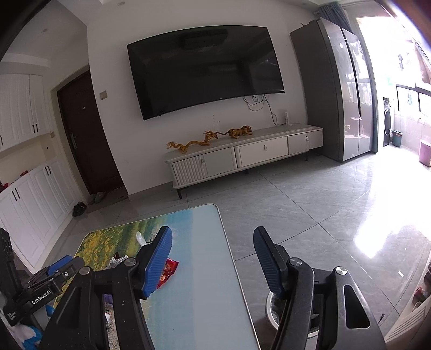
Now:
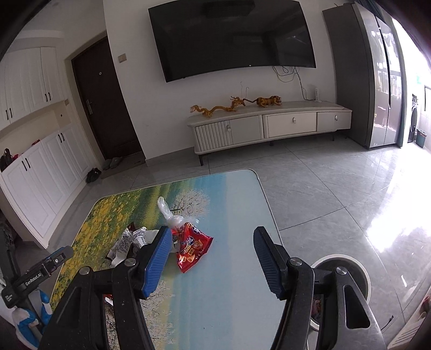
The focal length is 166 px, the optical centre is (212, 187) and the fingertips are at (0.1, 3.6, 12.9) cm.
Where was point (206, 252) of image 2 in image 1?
[173, 273]
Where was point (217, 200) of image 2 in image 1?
[184, 233]
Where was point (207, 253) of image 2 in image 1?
[174, 273]
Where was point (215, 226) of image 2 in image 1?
[183, 253]
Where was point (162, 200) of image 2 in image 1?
[140, 235]
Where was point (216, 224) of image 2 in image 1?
[183, 251]
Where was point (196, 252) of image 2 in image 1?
[166, 273]
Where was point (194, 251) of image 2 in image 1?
[164, 272]
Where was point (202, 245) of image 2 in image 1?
[170, 267]
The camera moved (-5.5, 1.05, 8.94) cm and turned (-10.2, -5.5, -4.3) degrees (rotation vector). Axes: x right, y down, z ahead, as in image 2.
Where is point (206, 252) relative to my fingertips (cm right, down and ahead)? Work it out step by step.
In image 1: (173, 273)
Lens distortion: too large to triangulate
Estimated depth ≈ 28.1 cm
Right of the camera ≈ -1.1 cm
Down from the camera ≈ 11.5 cm
Offset = (right, down, depth) − fingertips = (-1.1, 11.5, 28.1) − (0.1, 3.6, 12.9) = (-1.2, 7.9, 15.2) cm
Is that point where the fingertips would close? no
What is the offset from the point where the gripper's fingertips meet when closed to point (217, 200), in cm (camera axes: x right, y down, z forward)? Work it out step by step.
In image 1: (184, 233)
Lens distortion: too large to triangulate
Estimated depth ≈ 39.6 cm
Right of the camera = (x − centre x) × depth / focal length = (217 − 212) × 39.6 / 166 = 1.2 cm
Down from the camera = (y − centre y) × depth / focal length = (200 − 187) × 39.6 / 166 = 3.1 cm
Offset = (right, down, depth) − fingertips = (1.2, 3.1, 39.6) − (0.1, 3.6, 12.9) = (1.1, -0.5, 26.7) cm
Is that point where the fingertips would close? no
